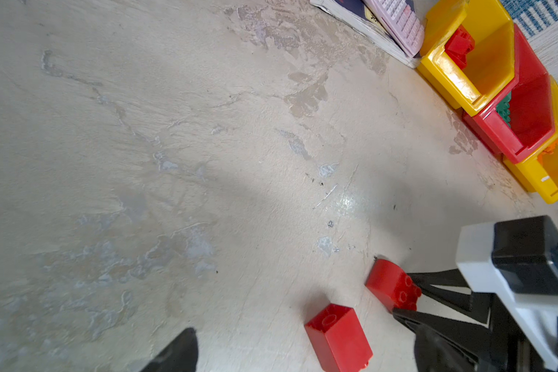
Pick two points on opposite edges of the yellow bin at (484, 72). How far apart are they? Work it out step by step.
Physical size: about 16.4 cm
Opposite edges: (433, 7), (506, 85)
Size in pixels = sqrt((506 - 433)^2 + (85 - 7)^2) = 107 px
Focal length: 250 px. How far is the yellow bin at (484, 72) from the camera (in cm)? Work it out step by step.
Depth = focal length * physical size / size in pixels = 250 * 16.4 / 107 = 38.3 cm
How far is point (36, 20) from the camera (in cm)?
16.1
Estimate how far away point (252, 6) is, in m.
0.250
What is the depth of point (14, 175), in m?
0.141
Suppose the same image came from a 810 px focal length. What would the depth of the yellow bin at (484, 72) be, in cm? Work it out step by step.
Depth = focal length * physical size / size in pixels = 810 * 16.4 / 107 = 124.1 cm
